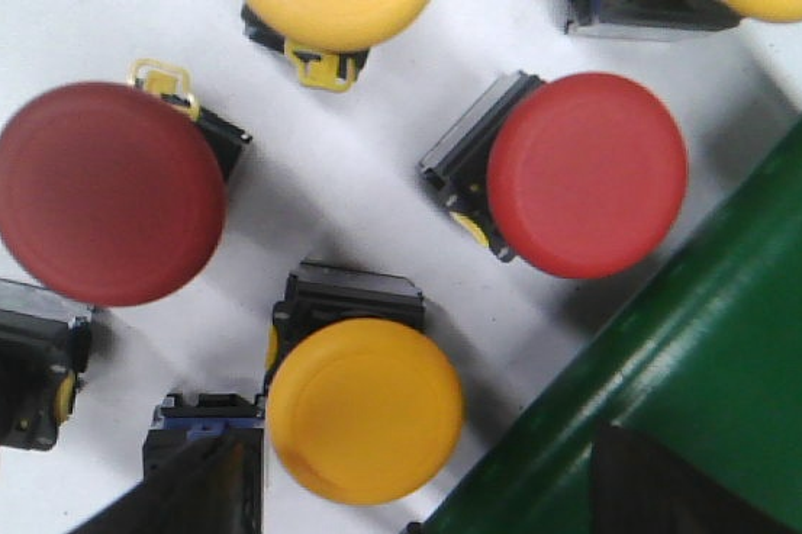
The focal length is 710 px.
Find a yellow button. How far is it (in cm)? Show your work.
Pixel: (364, 405)
Edges: (267, 412), (461, 412)
Size in pixels = 461 − 267 = 194 px
Physical size ≈ 3.8 cm
Depth = focal length × physical size / size in pixels = 710 × 3.8 / 194 = 13.9 cm
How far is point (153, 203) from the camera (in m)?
0.122
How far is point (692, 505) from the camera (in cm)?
8.9
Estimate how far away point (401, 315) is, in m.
0.169
